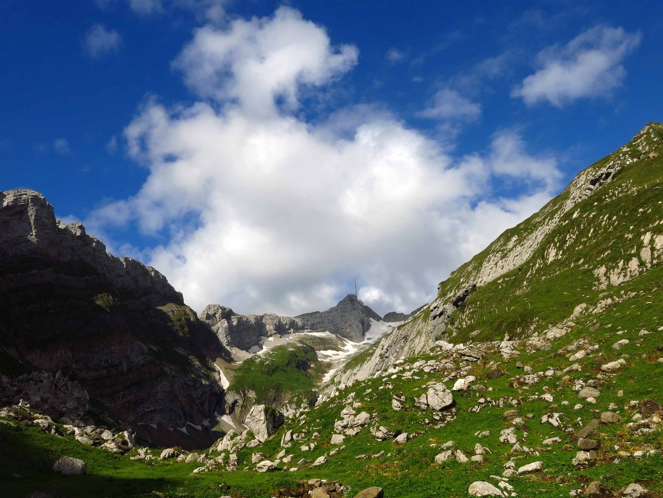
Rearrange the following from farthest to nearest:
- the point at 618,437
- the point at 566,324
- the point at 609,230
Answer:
the point at 609,230 > the point at 566,324 > the point at 618,437

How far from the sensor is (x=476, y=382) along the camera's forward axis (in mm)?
38938

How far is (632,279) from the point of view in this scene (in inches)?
2089

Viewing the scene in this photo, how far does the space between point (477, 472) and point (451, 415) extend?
41.3ft

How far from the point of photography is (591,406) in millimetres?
26359

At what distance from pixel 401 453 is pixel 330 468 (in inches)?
236

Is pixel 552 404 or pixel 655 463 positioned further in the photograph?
pixel 552 404

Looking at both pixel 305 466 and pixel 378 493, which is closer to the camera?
pixel 378 493

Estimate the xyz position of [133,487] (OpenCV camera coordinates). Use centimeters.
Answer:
(-1435, 1728, 2659)

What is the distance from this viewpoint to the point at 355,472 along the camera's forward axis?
27156mm

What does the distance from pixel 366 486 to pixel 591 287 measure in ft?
186

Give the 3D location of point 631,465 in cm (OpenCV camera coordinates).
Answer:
(1501, 1083, 1833)

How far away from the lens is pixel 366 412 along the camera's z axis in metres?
38.7

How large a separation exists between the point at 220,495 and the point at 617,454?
24.2 meters

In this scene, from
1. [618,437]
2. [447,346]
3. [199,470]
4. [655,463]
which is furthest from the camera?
[447,346]

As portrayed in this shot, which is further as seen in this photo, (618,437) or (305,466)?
(305,466)

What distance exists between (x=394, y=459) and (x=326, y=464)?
6.61 meters

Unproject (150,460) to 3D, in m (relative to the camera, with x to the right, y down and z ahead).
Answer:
(-21.26, 24.80, 43.00)

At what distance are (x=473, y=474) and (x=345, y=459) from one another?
12.7 meters

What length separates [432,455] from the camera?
88.2 ft

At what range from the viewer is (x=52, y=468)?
3173 cm

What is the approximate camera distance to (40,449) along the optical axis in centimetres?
3691

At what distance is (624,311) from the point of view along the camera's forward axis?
43438 millimetres
